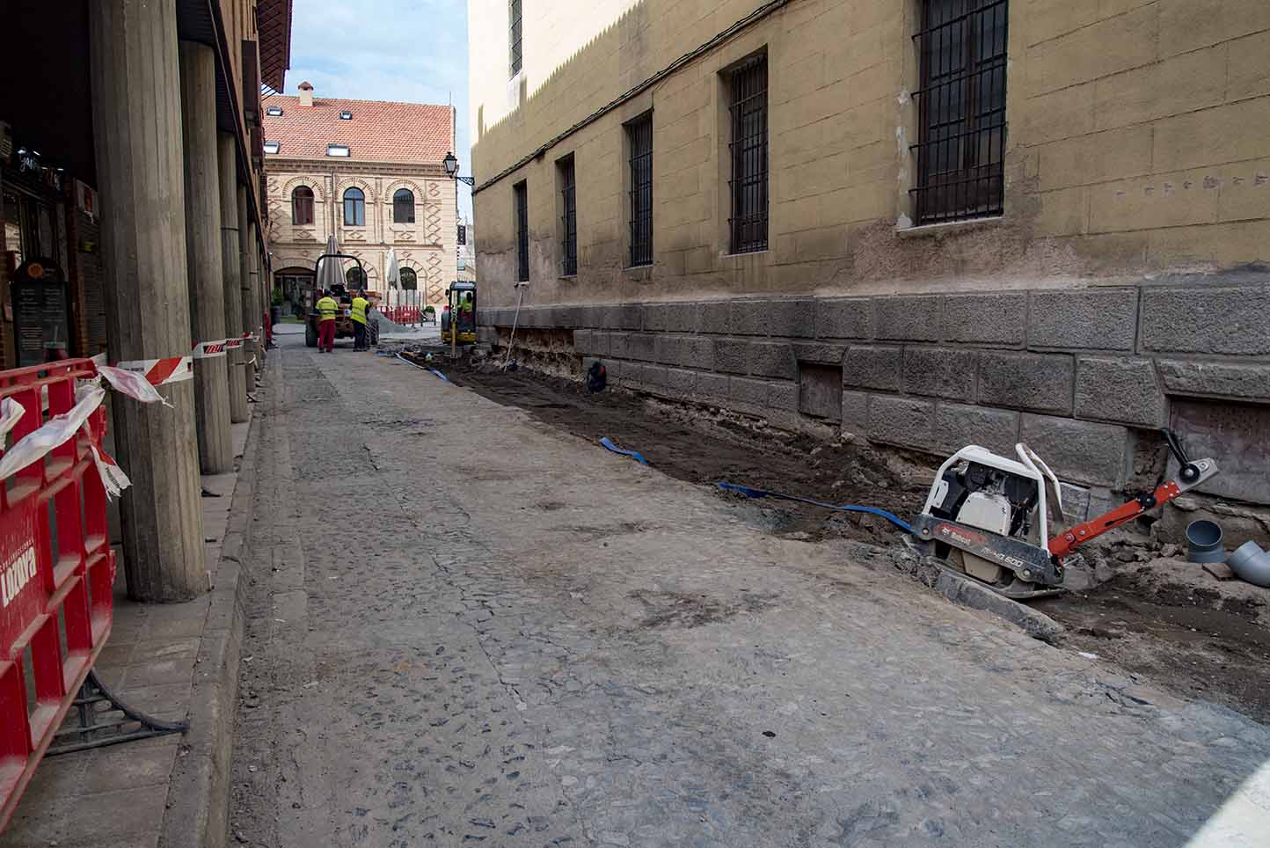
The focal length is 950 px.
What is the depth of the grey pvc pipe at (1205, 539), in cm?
513.7
